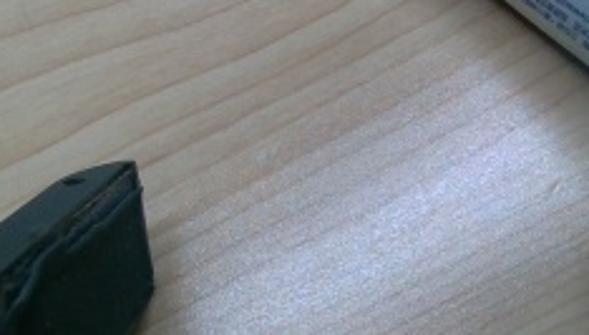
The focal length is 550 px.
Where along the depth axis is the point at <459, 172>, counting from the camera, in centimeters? ~11.1 cm
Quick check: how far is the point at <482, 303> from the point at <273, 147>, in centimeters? ~5.3 cm
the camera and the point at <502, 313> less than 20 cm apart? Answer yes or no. yes
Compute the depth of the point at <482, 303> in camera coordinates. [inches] ~3.9 in
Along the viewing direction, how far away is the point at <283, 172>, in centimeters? ~11.4 cm
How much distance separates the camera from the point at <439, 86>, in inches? ~4.7 in
